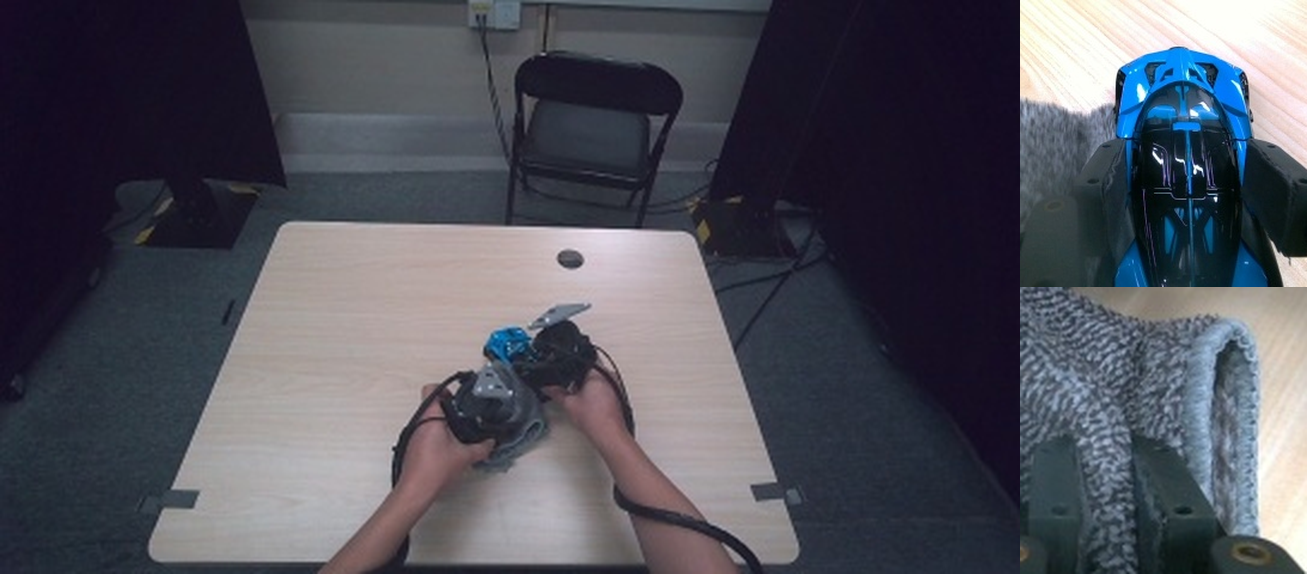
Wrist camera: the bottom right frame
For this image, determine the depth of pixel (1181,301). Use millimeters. ~160 mm.
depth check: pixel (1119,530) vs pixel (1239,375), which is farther Pixel (1239,375).
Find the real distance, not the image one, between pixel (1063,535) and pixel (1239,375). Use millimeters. ~60 mm.
